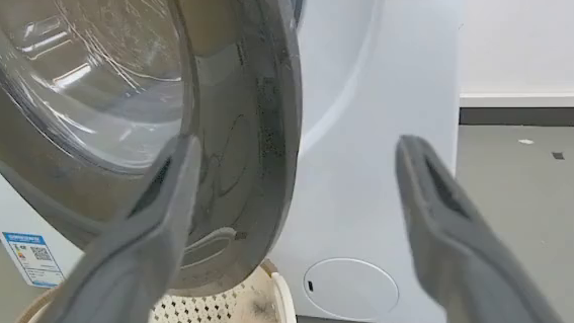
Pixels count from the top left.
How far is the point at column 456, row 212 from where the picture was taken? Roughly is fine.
~9 cm.
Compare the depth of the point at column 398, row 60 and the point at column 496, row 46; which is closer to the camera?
The point at column 398, row 60.
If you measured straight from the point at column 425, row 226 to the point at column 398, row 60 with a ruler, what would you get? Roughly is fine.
~35 cm.
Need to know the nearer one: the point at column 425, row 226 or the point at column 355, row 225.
The point at column 425, row 226.
